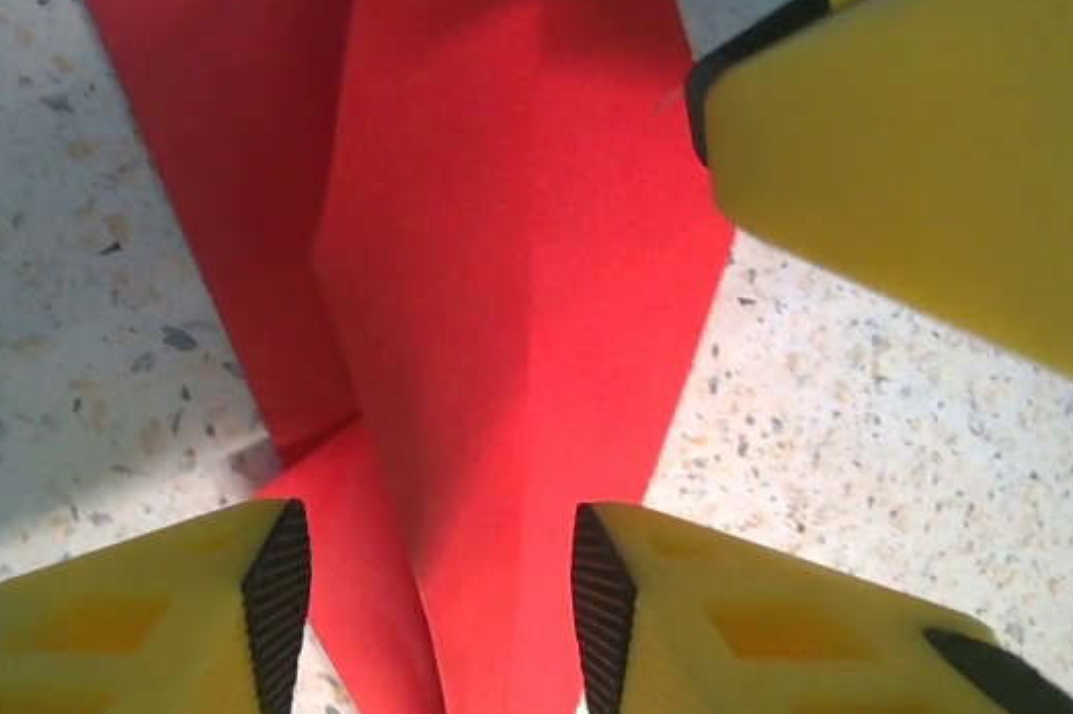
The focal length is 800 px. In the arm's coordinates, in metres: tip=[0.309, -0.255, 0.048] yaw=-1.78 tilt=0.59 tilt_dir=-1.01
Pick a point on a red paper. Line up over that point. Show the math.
Red paper: at (380, 1)
Going straight down, the gripper lands at: (337, 446)
Gap right in the picture: about 0.007 m
Gap up in the picture: about 0.070 m
Picture right, in the arm's axes = (cos(yaw), sin(yaw)) = (cos(-1.78), sin(-1.78)) = (-0.208, -0.978)
Picture up, in the arm's axes = (-sin(yaw), cos(yaw)) = (0.978, -0.208)
Move = gap right * picture right + gap up * picture up = 0.007 * (-0.208, -0.978) + 0.070 * (0.978, -0.208) = (0.067, -0.021) m
New position = tip + move = (0.309, -0.255) + (0.067, -0.021) = (0.376, -0.276) m
Length of the move = sqrt(0.067^2 + (-0.021)^2) = 0.070 m
Lined up before moving (within 0.02 m)? 0.070 >= 0.02, so no
